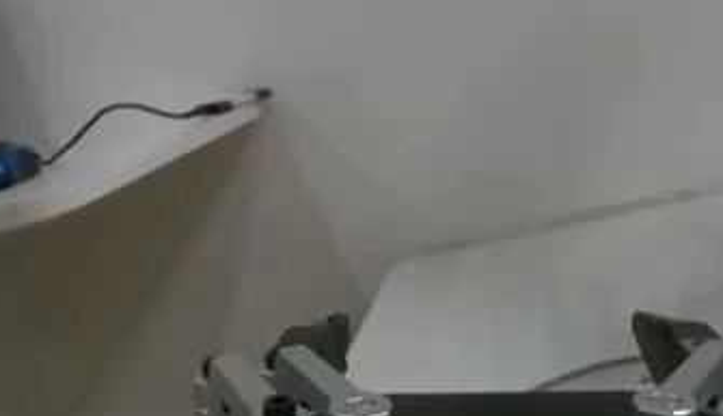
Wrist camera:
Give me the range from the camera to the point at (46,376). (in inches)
38.3
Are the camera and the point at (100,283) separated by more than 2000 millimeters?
nope
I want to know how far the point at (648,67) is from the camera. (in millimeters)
670
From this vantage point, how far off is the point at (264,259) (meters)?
0.845
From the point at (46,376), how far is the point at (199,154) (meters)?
0.380
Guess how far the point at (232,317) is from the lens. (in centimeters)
88.0
